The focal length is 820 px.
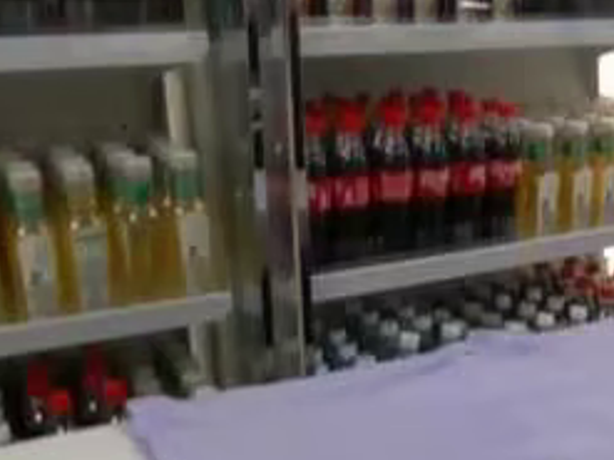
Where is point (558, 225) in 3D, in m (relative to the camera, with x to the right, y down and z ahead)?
(0.436, -0.007, 1.428)

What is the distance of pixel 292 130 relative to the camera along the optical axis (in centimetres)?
106.1

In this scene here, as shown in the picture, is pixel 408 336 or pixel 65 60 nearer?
pixel 65 60

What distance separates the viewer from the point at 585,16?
4.671 feet

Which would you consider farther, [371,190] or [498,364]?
[371,190]

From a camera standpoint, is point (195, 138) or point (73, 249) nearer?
point (73, 249)

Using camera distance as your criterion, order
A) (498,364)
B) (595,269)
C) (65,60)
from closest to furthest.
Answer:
(498,364), (65,60), (595,269)

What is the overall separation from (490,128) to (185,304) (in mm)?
594

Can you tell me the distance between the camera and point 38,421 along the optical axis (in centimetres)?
110.4

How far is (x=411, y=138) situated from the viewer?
1.30 m

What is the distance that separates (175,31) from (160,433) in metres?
0.67

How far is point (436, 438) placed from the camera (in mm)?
553

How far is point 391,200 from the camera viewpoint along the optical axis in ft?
4.17

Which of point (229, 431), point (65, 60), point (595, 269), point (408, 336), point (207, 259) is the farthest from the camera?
point (595, 269)

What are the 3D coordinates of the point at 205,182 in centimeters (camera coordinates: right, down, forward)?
(-14.4, -6.5, 116.6)

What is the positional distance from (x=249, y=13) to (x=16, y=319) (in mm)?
494

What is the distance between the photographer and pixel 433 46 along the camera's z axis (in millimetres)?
1268

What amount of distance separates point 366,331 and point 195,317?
364mm

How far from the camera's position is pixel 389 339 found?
1.34 m

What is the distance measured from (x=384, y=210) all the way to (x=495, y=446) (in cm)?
75.5

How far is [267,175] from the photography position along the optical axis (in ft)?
3.49

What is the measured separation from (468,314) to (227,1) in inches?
28.74

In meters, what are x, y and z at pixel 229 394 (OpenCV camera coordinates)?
(-0.060, 0.128, 0.635)
